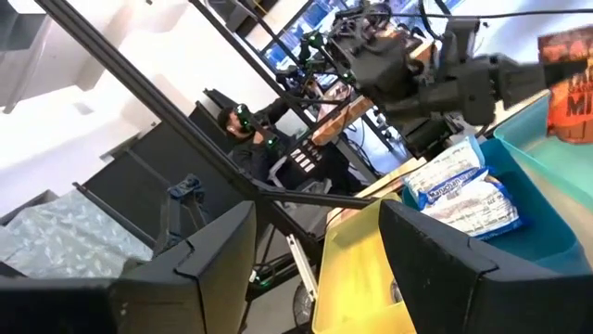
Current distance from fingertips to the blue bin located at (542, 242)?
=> roughly 16.7 inches
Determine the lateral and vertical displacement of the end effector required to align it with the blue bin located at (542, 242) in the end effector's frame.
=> 12.2 inches to the right, 6.9 inches down
